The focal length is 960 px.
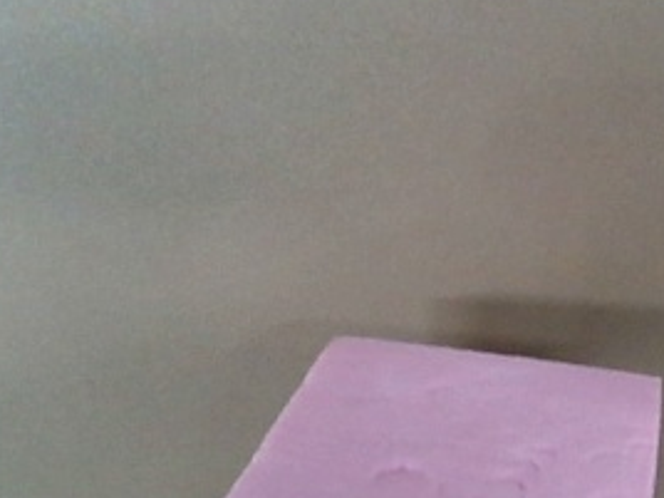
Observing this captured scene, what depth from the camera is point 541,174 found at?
181 millimetres

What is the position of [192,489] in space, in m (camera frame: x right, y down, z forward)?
(-0.031, 0.056, 0.227)

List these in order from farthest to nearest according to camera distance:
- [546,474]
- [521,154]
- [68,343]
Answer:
1. [68,343]
2. [521,154]
3. [546,474]

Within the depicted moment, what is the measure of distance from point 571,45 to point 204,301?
9.2 centimetres

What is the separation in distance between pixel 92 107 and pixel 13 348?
0.06m

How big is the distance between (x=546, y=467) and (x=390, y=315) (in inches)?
2.63

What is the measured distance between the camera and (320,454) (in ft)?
0.47

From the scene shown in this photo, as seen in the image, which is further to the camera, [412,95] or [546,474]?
[412,95]

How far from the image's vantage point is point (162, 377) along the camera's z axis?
21.8cm

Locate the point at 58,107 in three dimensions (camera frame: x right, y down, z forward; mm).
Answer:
(-52, -27, 201)

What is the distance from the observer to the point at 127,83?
0.639 ft

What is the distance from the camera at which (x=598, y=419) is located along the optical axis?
14.5 cm

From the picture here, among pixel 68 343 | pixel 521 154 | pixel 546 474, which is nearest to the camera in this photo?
pixel 546 474

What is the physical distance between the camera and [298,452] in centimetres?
14.4

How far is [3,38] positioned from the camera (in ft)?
0.65

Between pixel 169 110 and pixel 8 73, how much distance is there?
0.03 m

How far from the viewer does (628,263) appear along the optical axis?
0.598 ft

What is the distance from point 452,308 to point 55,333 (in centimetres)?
8.8

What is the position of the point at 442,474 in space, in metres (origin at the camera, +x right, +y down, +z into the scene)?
(0.016, 0.033, 0.138)

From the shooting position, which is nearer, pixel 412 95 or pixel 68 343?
pixel 412 95

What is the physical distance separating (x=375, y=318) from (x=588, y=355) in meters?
0.04

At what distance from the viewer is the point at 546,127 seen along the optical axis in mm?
177
